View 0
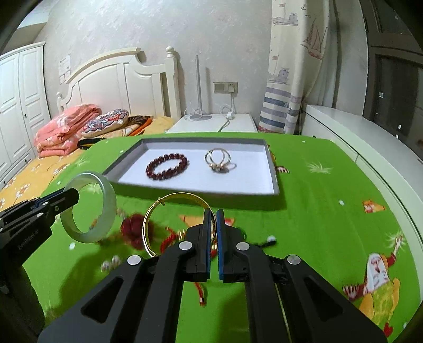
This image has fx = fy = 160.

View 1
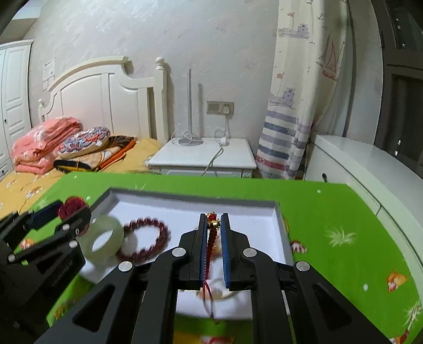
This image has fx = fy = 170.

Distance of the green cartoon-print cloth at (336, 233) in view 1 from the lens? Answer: Roughly 210 millimetres.
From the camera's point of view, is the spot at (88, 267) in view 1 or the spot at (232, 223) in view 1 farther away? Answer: The spot at (232, 223) in view 1 is further away.
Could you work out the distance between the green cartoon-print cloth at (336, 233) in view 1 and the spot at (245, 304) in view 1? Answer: They're about 190 millimetres apart.
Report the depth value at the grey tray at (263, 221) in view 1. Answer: Looks like 246 millimetres.
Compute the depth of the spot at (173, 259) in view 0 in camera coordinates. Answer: Looks like 67 millimetres.
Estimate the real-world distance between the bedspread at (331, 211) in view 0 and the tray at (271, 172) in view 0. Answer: Approximately 115 millimetres.
